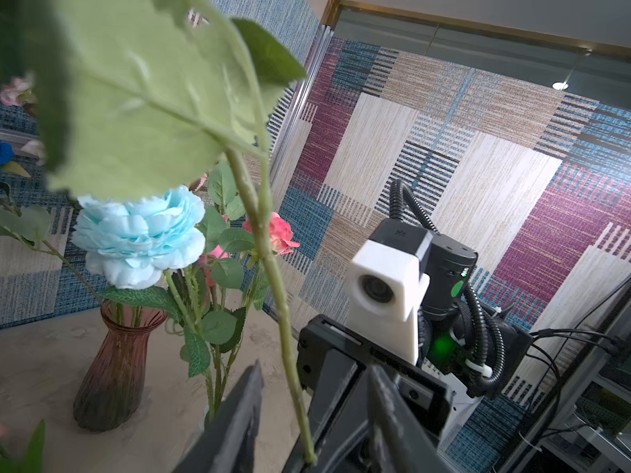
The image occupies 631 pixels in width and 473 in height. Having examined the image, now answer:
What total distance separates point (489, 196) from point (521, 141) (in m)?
0.137

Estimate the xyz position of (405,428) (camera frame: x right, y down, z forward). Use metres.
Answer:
(0.022, 0.044, 0.066)

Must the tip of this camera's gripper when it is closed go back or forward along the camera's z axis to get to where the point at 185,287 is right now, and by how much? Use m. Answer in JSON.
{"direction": "forward", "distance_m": 0.145}

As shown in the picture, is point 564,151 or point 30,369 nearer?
point 30,369

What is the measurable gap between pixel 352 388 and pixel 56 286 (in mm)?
750

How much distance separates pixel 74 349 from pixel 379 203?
81.2 cm

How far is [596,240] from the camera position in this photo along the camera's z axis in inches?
22.96

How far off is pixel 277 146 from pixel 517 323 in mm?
863

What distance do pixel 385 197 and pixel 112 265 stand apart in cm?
73.0

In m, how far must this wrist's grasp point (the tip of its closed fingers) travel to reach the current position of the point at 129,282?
0.127

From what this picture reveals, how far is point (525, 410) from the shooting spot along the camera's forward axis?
66.5 cm

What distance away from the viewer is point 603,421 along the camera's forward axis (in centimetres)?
59.3

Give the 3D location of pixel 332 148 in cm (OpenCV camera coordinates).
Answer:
(5.5, -27.2, 86.8)

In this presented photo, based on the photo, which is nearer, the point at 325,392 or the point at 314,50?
the point at 325,392

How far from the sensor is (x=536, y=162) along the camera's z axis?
61.9 cm

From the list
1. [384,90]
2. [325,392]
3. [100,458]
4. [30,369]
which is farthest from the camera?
[384,90]

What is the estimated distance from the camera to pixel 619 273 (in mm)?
570

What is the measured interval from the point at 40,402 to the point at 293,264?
668 mm

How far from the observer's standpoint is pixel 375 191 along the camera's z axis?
0.809 m

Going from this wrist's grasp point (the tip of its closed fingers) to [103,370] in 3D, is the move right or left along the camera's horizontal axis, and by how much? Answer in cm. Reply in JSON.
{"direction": "left", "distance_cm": 35.6}

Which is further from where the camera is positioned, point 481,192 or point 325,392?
point 481,192

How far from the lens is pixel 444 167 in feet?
2.338

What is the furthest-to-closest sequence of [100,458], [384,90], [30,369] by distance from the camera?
[384,90], [30,369], [100,458]

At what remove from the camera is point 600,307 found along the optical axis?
587 millimetres

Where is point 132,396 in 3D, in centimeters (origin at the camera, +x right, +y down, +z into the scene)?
(-32.3, 26.5, 47.8)

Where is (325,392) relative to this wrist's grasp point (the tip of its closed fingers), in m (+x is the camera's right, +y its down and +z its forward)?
(0.005, 0.037, 0.060)

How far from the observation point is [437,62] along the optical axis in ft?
2.293
